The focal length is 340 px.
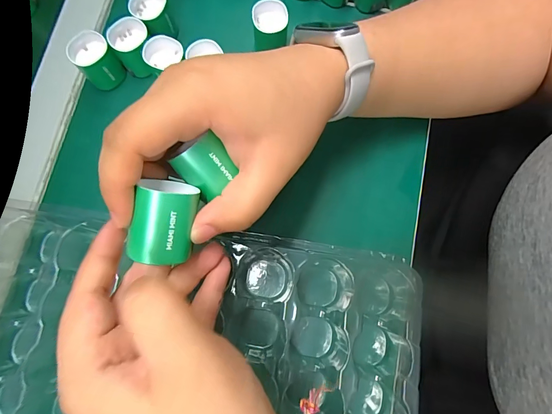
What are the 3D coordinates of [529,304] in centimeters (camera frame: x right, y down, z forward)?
(13.9, 5.4, 18.6)

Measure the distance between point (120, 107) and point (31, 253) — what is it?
13.9cm

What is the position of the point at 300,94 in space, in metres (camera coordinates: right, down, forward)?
(0.012, -0.055, 0.164)

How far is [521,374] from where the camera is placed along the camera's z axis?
0.594ft

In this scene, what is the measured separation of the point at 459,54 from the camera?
0.22m

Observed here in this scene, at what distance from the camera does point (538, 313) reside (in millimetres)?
180

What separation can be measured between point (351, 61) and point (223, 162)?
8.8 cm

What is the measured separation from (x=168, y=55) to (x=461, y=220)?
309mm

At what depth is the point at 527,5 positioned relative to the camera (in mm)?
227

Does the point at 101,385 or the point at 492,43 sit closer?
the point at 101,385

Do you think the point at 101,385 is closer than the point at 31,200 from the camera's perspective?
Yes

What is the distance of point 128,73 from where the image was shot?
291 millimetres

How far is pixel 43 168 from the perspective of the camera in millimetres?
277

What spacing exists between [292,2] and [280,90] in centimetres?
20.3

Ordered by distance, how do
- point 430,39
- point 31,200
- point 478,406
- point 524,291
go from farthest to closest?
point 478,406, point 31,200, point 430,39, point 524,291

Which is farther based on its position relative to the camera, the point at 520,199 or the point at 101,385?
the point at 520,199

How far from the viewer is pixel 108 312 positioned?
150 millimetres

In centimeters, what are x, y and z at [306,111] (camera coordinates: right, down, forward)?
(1.5, -4.7, 16.6)

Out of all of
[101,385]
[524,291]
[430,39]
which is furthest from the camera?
[430,39]

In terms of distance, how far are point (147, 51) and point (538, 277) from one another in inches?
11.64

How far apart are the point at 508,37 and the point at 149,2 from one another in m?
0.27

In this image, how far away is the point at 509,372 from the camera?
18.9cm

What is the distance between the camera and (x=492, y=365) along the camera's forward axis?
0.20 metres
